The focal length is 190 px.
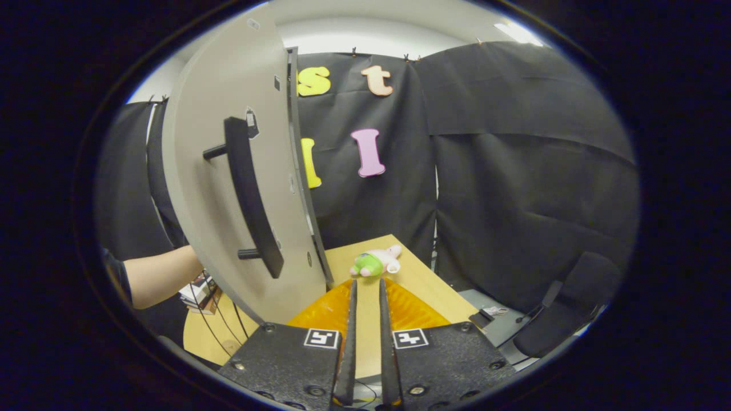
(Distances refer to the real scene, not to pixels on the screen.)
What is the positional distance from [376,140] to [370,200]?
39.3 centimetres

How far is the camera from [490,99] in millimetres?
609

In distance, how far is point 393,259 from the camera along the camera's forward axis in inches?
24.62

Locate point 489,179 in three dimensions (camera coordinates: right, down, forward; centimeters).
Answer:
(65.6, -18.4, 80.1)

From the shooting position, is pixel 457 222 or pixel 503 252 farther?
pixel 457 222

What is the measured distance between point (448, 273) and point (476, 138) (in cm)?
107.9

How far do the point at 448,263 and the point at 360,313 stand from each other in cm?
94.6

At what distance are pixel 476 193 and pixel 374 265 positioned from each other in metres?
0.734

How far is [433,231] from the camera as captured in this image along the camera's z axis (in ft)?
3.936

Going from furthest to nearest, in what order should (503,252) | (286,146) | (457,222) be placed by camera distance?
(457,222)
(503,252)
(286,146)

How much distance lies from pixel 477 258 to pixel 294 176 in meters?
1.127

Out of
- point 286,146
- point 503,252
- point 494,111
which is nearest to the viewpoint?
point 286,146

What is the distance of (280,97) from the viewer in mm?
295

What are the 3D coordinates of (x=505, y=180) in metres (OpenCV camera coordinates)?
(0.712, -0.170, 0.724)

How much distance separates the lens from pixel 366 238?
1.065 metres

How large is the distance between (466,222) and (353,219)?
26.70 inches

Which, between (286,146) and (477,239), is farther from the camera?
(477,239)

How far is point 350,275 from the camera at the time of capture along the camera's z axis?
2.191ft

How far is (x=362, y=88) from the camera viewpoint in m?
0.883

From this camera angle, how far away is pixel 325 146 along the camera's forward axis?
91.8cm

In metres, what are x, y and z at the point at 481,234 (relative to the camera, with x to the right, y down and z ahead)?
(0.677, 0.167, 0.919)

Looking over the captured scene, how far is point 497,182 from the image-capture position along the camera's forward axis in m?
0.766
